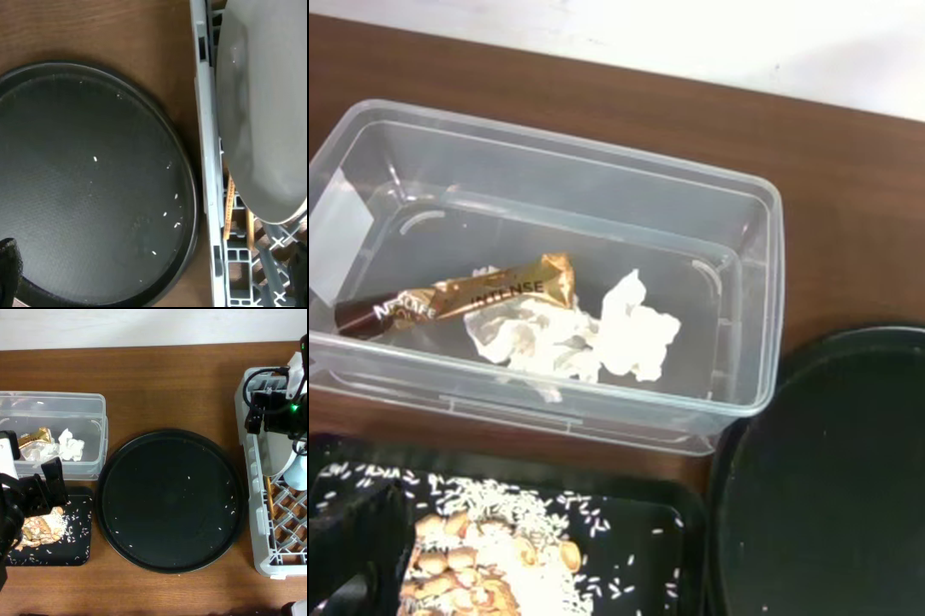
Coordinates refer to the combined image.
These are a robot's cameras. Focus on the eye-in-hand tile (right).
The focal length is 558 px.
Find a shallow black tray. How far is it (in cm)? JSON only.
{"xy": [650, 512], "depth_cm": 39.2}
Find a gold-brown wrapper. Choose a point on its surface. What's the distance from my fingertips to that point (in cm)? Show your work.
Where the fingertips would meet: at (680, 506), depth ≈ 9.5 cm
Gold-brown wrapper: at (480, 293), depth ≈ 40.8 cm
Ahead = object depth - fingertip depth = 40.8 - 9.5 = 31.3 cm
Right of the fingertips ≈ -15.0 cm
Down from the fingertips ≈ -4.5 cm
Straight-line distance = sqrt(ahead^2 + right^2 + down^2) = sqrt(31.3^2 + (-15.0)^2 + (-4.5)^2) = 35.0 cm
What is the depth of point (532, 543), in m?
0.37
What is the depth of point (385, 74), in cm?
54.4
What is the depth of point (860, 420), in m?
0.45
